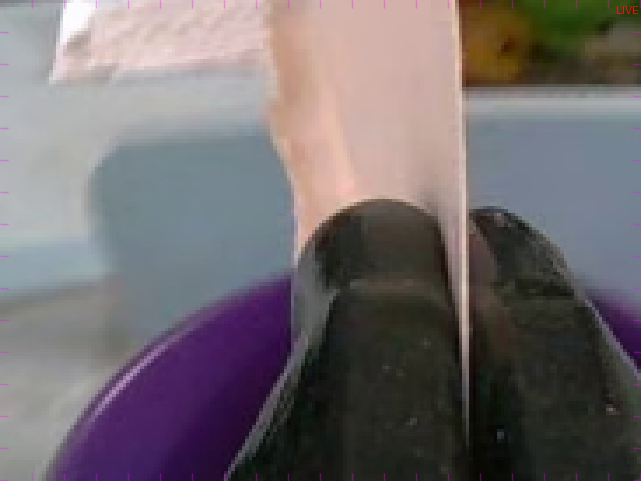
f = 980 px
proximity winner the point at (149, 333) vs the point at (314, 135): the point at (314, 135)
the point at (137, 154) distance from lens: 19.9 inches
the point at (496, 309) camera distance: 2.9 inches
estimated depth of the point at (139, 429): 17.4 inches
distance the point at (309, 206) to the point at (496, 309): 3.1 inches
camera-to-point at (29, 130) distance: 34.7 inches
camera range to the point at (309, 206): 5.9 inches
